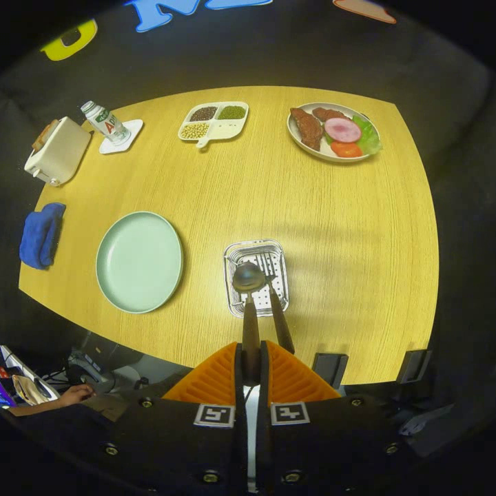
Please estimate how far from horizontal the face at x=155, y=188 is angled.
0°
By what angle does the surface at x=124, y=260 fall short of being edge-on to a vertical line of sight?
86°
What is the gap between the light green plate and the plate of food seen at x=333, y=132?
11.7 inches
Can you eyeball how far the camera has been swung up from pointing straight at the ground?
16°
